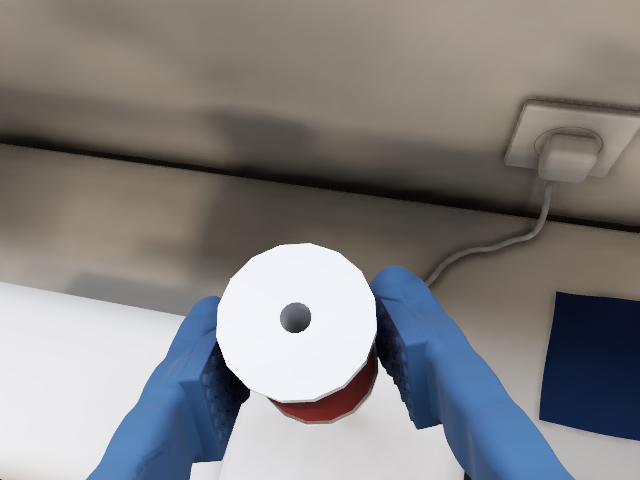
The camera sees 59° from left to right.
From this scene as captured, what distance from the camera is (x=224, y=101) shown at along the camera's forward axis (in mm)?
512

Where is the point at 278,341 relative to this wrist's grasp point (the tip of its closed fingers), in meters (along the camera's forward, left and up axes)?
(-0.037, 0.007, 0.004)

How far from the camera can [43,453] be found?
246 mm

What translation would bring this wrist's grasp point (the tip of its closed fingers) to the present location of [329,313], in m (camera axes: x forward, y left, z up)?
(-0.036, -0.005, 0.010)

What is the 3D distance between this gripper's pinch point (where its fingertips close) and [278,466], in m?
0.089

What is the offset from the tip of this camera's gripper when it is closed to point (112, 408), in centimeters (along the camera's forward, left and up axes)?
(7.5, 8.8, -4.6)

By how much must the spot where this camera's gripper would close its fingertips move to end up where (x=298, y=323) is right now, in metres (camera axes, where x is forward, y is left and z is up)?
(-0.018, 0.003, 0.005)

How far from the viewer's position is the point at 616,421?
475 millimetres

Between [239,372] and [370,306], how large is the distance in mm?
35

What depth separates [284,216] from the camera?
1.919 ft

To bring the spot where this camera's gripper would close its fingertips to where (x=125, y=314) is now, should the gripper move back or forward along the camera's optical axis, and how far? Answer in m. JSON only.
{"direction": "forward", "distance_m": 0.098}

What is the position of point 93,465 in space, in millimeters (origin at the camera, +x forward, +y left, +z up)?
(242, 96, -96)

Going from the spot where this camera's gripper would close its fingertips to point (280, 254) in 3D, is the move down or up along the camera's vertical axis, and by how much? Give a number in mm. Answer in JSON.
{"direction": "up", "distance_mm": 24}

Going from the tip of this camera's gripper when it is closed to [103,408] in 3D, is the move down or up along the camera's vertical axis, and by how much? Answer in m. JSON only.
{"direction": "down", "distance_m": 0.046}

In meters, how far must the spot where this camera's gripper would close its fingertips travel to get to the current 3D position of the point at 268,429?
0.085

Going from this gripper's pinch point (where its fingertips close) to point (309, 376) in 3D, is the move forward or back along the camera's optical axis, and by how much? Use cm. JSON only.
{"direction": "back", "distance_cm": 4.1}

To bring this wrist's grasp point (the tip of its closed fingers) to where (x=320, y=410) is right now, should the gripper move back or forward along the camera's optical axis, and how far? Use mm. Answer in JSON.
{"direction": "back", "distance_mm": 18}

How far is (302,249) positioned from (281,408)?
0.054 m

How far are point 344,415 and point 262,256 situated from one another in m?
0.064

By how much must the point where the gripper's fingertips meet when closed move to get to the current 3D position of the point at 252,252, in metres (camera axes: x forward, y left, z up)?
(0.397, 0.065, 0.016)
